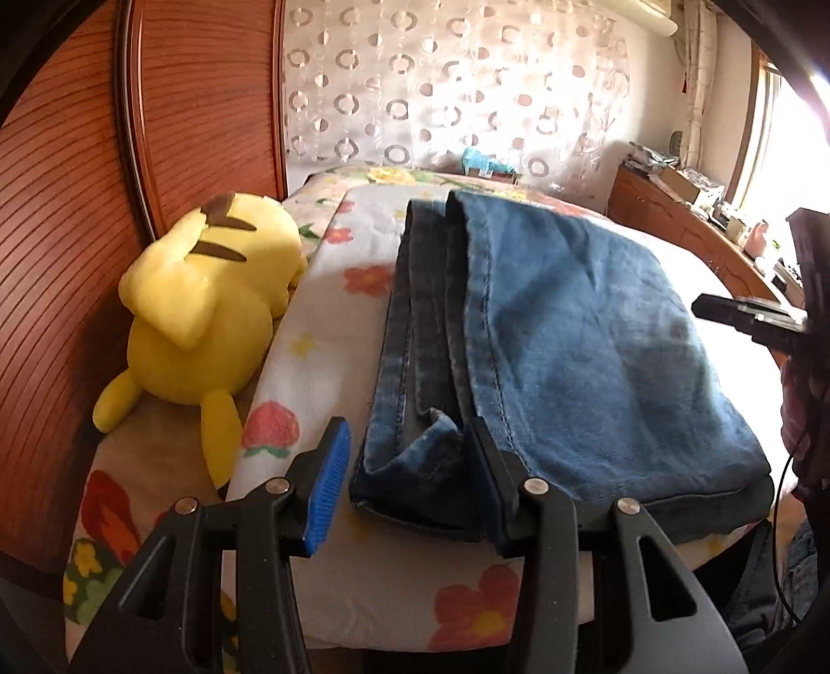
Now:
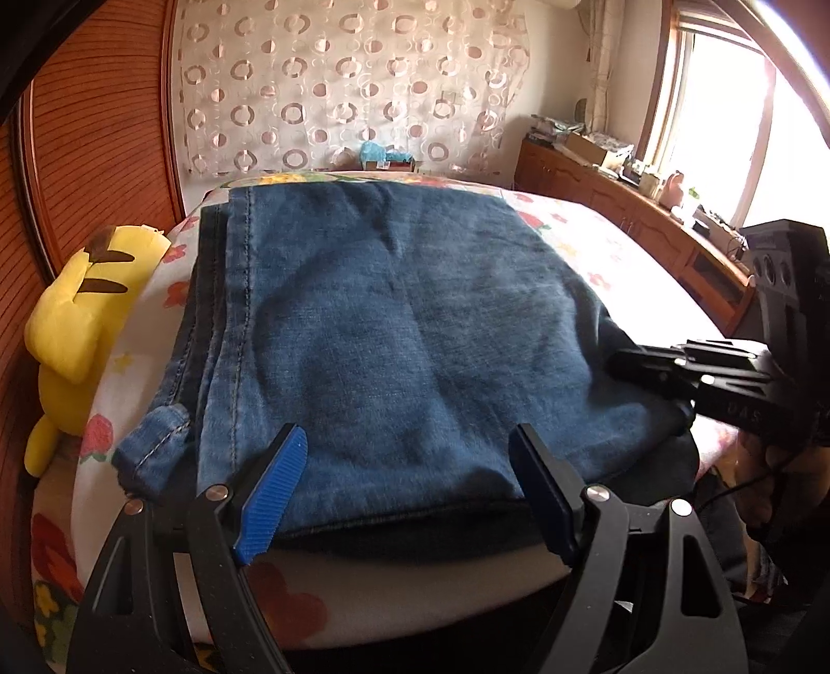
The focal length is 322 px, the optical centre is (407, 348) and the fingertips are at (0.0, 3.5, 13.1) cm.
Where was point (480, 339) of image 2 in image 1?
[661, 377]
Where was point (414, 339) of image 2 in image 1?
[621, 370]
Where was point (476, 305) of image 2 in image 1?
[654, 348]
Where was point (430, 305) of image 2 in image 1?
[626, 342]
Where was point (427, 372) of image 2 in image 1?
[633, 399]
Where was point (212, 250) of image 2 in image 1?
[423, 246]
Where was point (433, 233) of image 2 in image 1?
[617, 275]
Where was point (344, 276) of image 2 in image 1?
[567, 303]
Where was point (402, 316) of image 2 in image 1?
[609, 348]
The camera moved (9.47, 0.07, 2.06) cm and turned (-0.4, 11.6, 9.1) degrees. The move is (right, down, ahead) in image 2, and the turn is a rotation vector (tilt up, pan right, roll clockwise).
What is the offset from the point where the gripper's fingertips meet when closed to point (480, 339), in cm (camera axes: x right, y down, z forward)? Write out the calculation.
Match in image 1: (661, 377)
Lens distortion: too large to triangulate
Depth by eye ≈ 16.8 cm
Right of the camera = (x − centre x) × depth ÷ focal length = (480 − 407) × 16.8 ÷ 322 = 3.8 cm
Down from the camera = (y − centre y) × depth ÷ focal length = (339 − 348) × 16.8 ÷ 322 = -0.5 cm
From the fingertips = (right, down, depth) − fingertips = (3.8, -0.5, 16.8) − (0.0, 3.5, 13.1) = (3.8, -4.0, 3.7) cm
Is that point where the fingertips would close? no
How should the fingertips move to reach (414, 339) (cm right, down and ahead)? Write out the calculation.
Match in image 1: (621, 370)
Lens distortion: too large to triangulate
Depth by eye ≈ 16.3 cm
Right of the camera = (x − centre x) × depth ÷ focal length = (414 − 407) × 16.3 ÷ 322 = 0.4 cm
Down from the camera = (y − centre y) × depth ÷ focal length = (339 − 348) × 16.3 ÷ 322 = -0.5 cm
From the fingertips = (right, down, depth) − fingertips = (0.4, -0.5, 16.3) − (0.0, 3.5, 13.1) = (0.4, -4.0, 3.2) cm
Is that point where the fingertips would close? no
